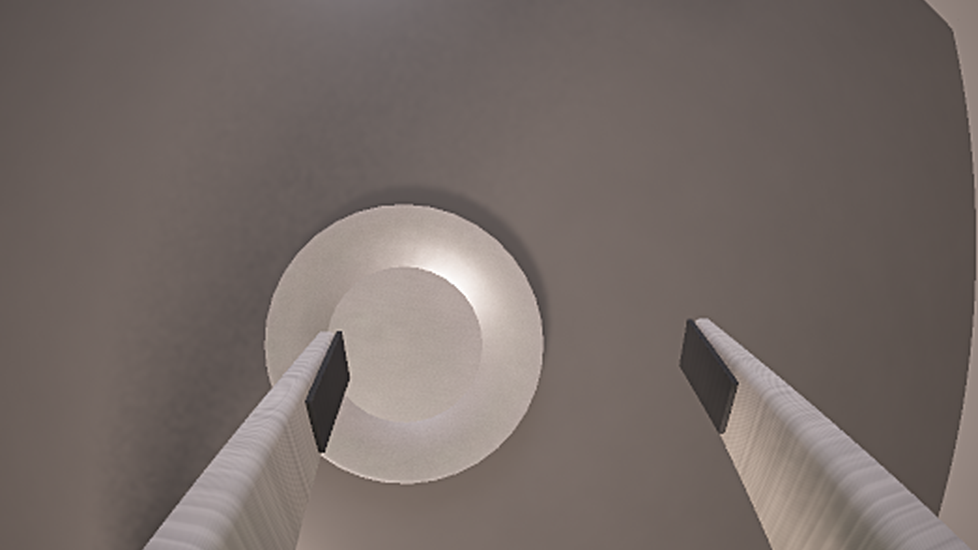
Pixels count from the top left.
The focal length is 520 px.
Prompt: With depth held fixed, what translation aligns the gripper with the spot at (x=382, y=36)? No need to be exact. Write numbers in words.
Response: left nine centimetres / up ten centimetres

Prompt: How far are the fingers' ends from the plate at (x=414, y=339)? No need to be exact. Write numbers in words.
Response: twenty-two centimetres

Prompt: what's the forward distance to the spot at (x=359, y=491) from the fingertips along the tool axis
No need to be exact. Write numbers in words.
Response: thirteen centimetres

Prompt: As viewed from the wrist camera, by how much is the spot at (x=359, y=491) above or below the gripper's line? No need to be exact. Write numbers in words.
Response: down twenty centimetres

